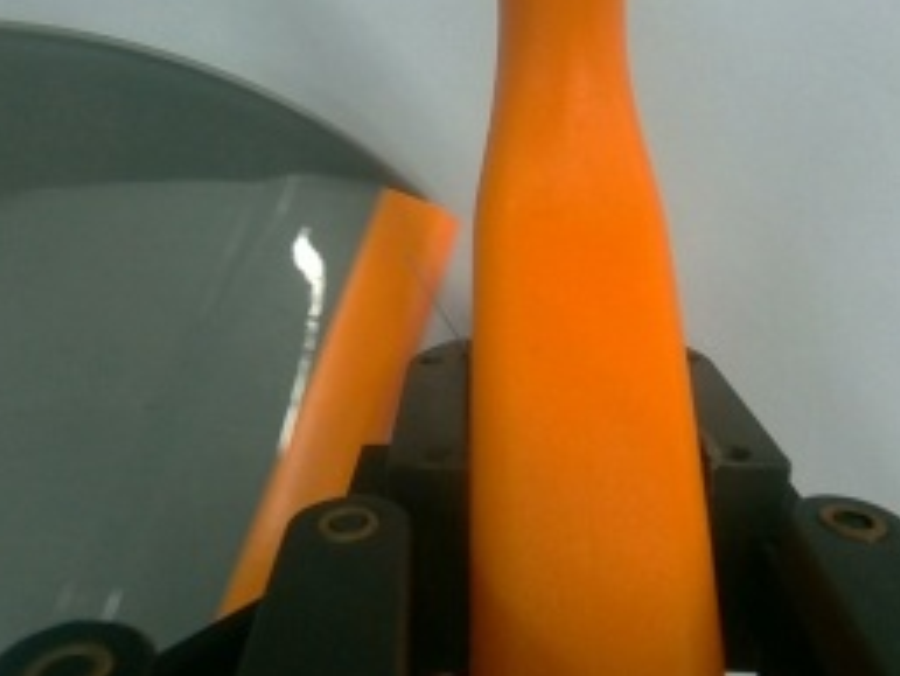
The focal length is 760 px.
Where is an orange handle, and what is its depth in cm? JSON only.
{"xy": [597, 667], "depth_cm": 6.7}
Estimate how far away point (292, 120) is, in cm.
17.3
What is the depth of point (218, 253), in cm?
16.2
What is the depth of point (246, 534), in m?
0.139
